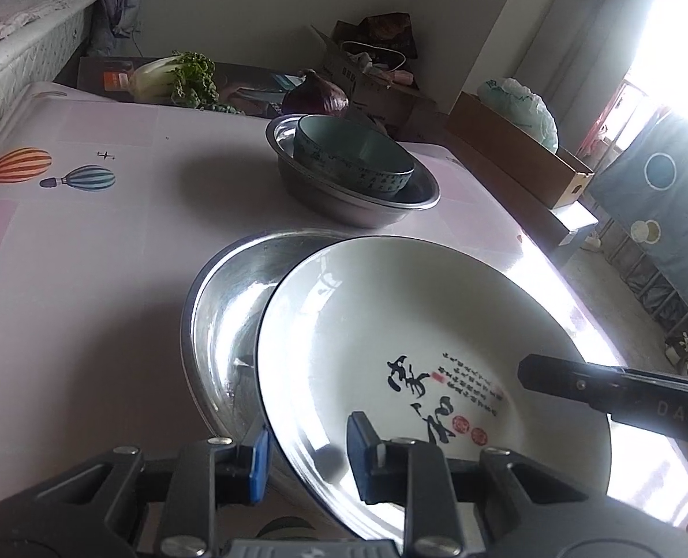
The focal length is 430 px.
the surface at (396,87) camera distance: 154.7 centimeters
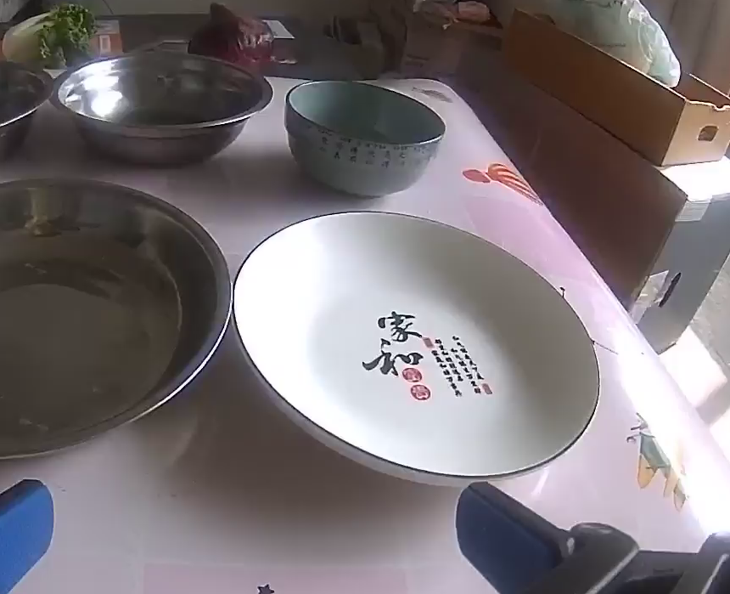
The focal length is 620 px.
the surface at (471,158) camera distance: 54.9 centimeters
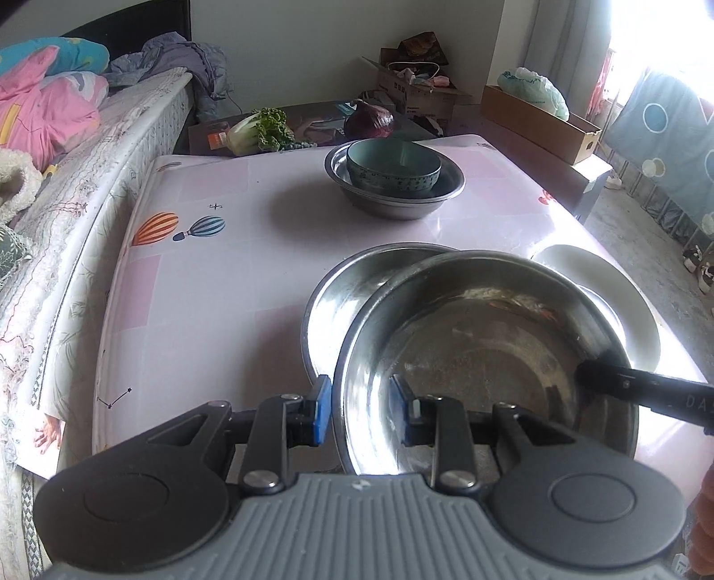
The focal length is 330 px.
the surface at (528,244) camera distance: 37.7 centimeters
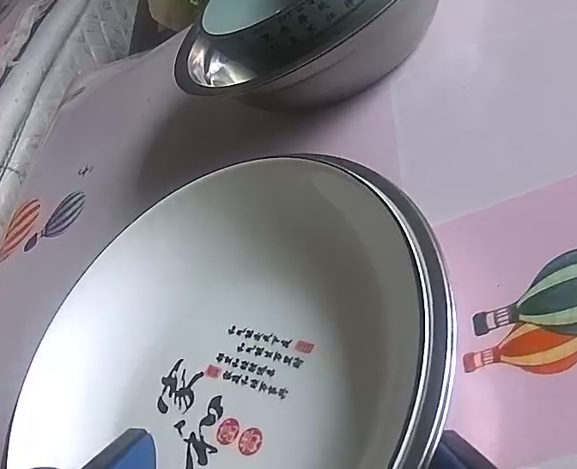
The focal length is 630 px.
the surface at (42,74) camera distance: 77.9 centimeters
